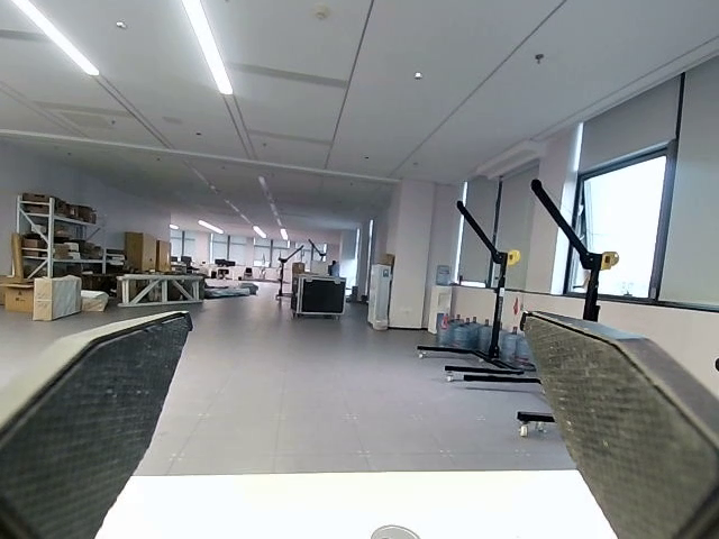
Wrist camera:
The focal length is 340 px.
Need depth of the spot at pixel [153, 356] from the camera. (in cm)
8.3 cm.

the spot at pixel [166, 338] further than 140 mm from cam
No.

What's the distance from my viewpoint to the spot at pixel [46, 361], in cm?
6.1 cm.

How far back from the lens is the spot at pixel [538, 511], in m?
0.427 m.

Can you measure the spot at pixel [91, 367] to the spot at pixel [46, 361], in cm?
0.7 cm.

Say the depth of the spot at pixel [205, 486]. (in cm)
42.2 cm.

